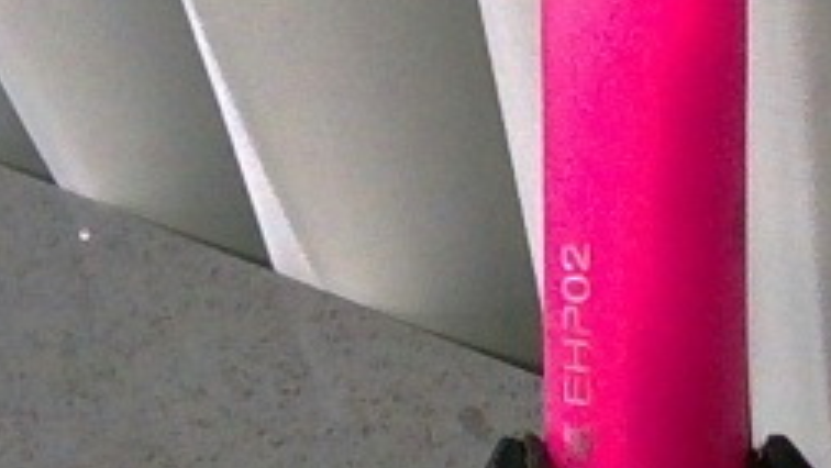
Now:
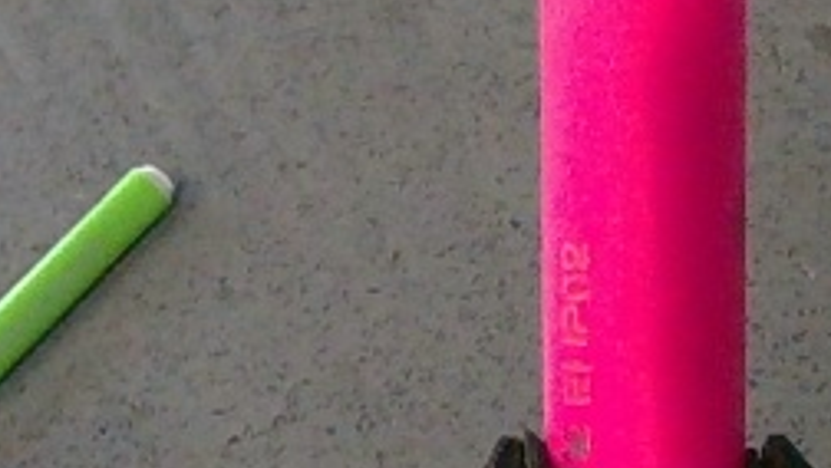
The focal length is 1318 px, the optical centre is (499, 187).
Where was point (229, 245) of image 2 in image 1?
out of view
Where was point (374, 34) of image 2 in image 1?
[53, 409]
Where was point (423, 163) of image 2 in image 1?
out of view
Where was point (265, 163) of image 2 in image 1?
out of view
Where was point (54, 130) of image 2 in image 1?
out of view
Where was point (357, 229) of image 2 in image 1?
out of view
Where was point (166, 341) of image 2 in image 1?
out of view
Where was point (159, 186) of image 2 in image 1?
out of view
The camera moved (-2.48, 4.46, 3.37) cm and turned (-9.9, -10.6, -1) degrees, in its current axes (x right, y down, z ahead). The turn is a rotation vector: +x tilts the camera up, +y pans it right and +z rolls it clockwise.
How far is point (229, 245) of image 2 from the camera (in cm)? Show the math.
Same point in image 1: out of view, so can't triangulate
Depth by eye: about 38.3 cm
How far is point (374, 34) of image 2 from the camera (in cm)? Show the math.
Same point in image 1: (53, 409)
Lens distortion: small
Corrected for the turn = (53, 409) rotated by (9.9, 10.6, 1) degrees = (314, 169)
Parallax in y = 169 - 34 = 135 px
Pixels from centre = 169 - 187 = -18 px
Depth = (focal length * move down - pixels from centre * move ahead) / parallax = (1318 * 4.46 - (-18) * 3.37) / 135 = (5878.28 - (-60.66)) / 135 = 5938.94 / 135 = 44.0 cm
